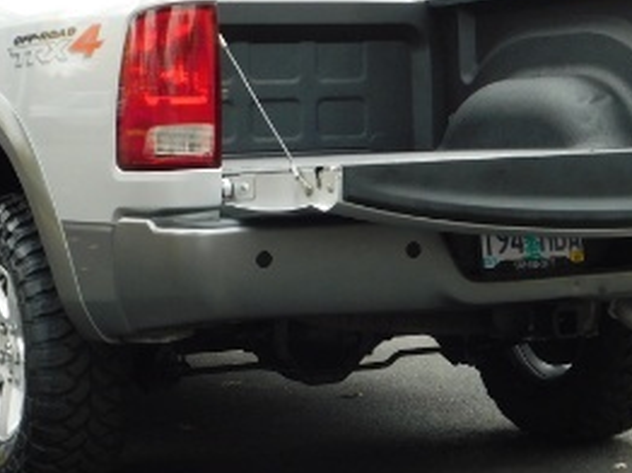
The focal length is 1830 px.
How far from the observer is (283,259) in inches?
181

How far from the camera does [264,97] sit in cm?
616

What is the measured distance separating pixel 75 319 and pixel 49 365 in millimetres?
221

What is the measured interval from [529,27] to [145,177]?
67.6 inches

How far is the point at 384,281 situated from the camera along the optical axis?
15.4 feet

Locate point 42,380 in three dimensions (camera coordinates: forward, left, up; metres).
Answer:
(5.17, 0.77, -0.41)

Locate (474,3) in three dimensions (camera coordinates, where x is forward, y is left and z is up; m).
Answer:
(6.14, -0.53, 0.78)

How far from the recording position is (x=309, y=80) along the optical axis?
6.25 meters

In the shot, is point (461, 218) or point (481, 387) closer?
point (461, 218)

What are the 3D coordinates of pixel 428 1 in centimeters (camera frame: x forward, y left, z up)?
(633, -39, 81)

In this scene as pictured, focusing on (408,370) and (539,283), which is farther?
(408,370)

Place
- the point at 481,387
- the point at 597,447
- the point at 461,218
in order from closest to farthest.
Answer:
1. the point at 461,218
2. the point at 597,447
3. the point at 481,387

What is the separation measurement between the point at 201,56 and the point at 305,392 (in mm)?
3152

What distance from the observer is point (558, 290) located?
4978 mm

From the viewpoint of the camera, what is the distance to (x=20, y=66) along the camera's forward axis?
5.25 metres

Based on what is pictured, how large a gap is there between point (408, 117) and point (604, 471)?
1.37 m

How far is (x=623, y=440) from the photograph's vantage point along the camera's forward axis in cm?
659

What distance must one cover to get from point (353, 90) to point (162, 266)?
183cm

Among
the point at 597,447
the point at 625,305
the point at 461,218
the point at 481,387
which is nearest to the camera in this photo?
the point at 461,218

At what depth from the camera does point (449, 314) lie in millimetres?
5059

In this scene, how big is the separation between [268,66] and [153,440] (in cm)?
145

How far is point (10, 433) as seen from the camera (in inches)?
215

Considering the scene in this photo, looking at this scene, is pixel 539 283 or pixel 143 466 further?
pixel 143 466
